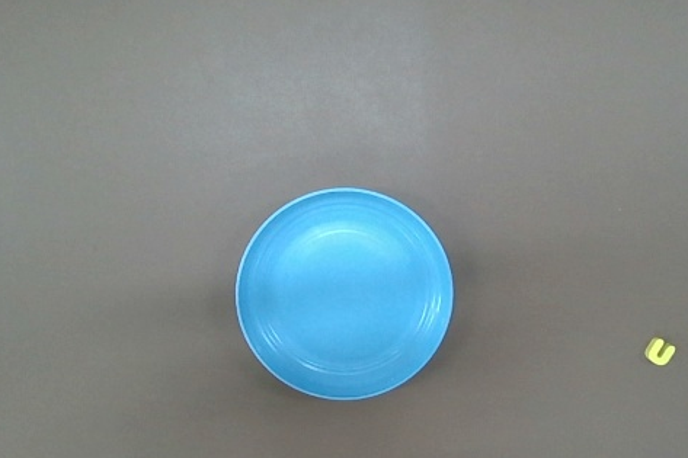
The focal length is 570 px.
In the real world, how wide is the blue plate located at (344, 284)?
0.198 m.
